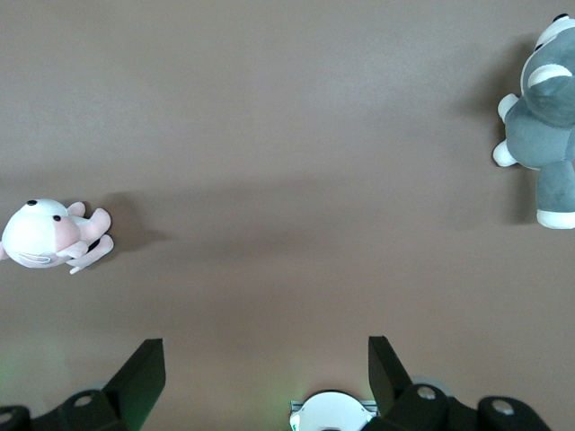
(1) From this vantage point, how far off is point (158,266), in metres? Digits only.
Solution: 0.701
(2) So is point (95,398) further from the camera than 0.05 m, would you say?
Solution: yes
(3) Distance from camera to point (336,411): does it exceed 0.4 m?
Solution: yes
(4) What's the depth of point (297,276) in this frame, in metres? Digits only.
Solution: 0.667
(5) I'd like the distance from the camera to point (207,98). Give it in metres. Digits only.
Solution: 0.603
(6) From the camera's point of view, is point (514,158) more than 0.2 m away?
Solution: yes
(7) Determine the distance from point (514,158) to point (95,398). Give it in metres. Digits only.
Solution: 0.604
